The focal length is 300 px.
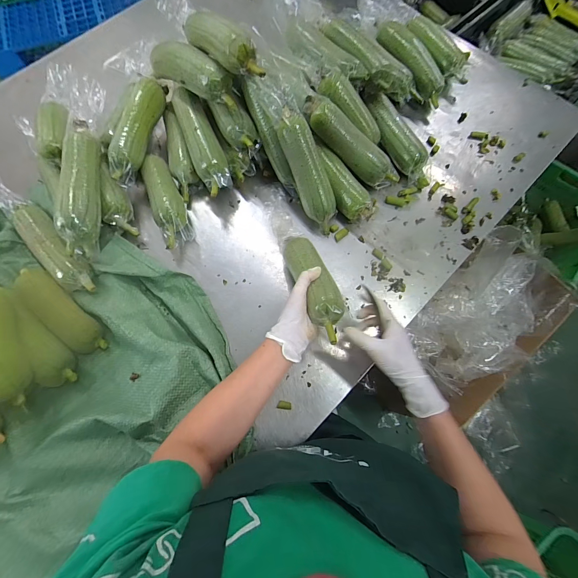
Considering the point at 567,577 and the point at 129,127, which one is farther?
the point at 567,577

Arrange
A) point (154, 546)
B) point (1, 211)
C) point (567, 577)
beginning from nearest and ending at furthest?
point (154, 546) < point (1, 211) < point (567, 577)

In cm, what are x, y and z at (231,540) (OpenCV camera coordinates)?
(-4.0, 17.5, 21.0)

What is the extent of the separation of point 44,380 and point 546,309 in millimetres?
972

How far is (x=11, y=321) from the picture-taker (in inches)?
18.89

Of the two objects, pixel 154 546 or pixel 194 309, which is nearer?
pixel 154 546

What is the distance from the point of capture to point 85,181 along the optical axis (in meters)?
0.55

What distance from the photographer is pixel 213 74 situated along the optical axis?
0.52m

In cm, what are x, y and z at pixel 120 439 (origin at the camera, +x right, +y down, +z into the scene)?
(-27.8, 24.8, 49.8)

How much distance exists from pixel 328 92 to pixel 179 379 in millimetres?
582

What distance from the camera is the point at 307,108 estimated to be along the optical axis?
56.3 cm

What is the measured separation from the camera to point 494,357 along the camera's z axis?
71.4 cm

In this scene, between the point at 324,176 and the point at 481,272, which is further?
the point at 481,272

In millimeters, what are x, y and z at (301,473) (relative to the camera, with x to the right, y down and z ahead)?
(11, 166, 272)

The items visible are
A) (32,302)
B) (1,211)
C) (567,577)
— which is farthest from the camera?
(567,577)

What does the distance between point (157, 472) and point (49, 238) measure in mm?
496

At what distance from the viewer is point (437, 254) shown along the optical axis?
0.60 metres

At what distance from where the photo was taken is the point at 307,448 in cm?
39.8

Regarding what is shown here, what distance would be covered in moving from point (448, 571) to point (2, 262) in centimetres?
78.2

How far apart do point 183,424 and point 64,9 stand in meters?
2.59

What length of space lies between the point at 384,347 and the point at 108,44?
1.04 m

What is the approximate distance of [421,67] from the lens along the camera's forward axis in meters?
0.67

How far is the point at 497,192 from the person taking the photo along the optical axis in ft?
2.05
